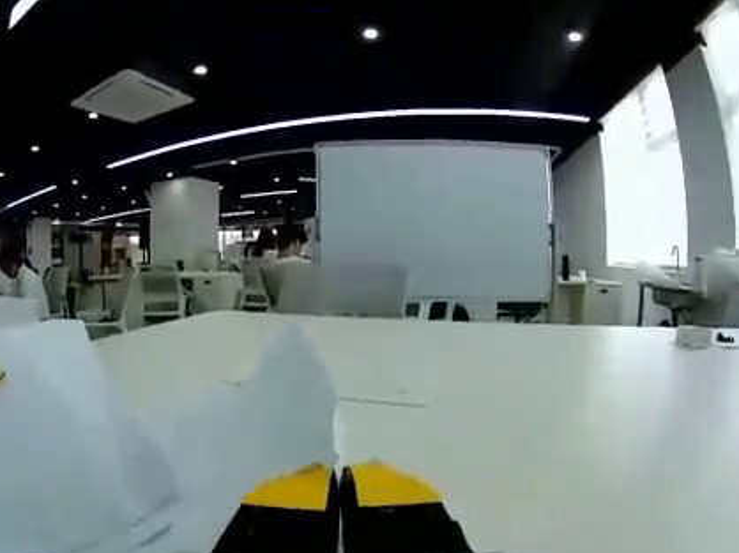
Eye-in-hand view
Q1. Less than 2.3 meters between the lens and the surface at (340, 320)?
A1. yep

Q2. Any idea how far the surface at (460, 301) is from the surface at (96, 237) in m?
A2. Somewhere around 5.51 meters.

Q3. Checking: how far is the surface at (414, 278) from my camera right now in m?
A3. About 1.34 meters from the camera.

Q4. The surface at (96, 237) is how far from the camera in m?
A4. 4.52 meters.

Q5. How far from the camera would you say the surface at (460, 301) is in m?
A5. Somewhere near 1.33 meters.

Q6. How far does the surface at (273, 128) lie from the point of view of this shot in m?
A6. 4.32 meters.

Q7. Camera-to-surface at (501, 424) range in m?
A7. I'd estimate 0.37 meters.

Q8. Report the depth value at the surface at (506, 431). Answer in m.
A8. It's about 0.35 meters away.

